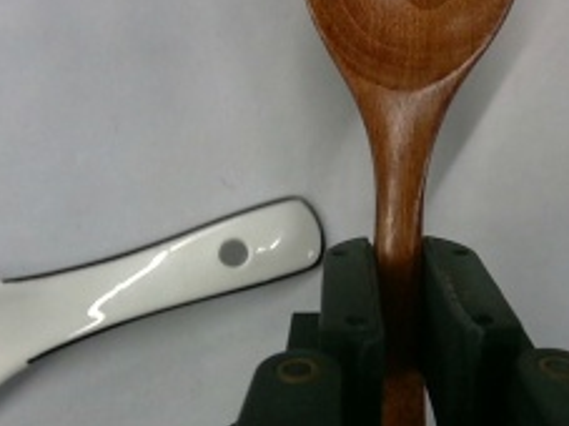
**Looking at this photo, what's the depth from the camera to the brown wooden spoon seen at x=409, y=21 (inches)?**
3.3in

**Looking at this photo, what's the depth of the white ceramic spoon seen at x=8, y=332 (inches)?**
5.0in

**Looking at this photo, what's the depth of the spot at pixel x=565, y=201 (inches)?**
4.7in

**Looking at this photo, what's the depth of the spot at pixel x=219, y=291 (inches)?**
4.7in

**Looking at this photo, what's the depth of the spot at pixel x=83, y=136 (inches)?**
5.2in

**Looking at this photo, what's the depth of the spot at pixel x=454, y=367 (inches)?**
2.8in

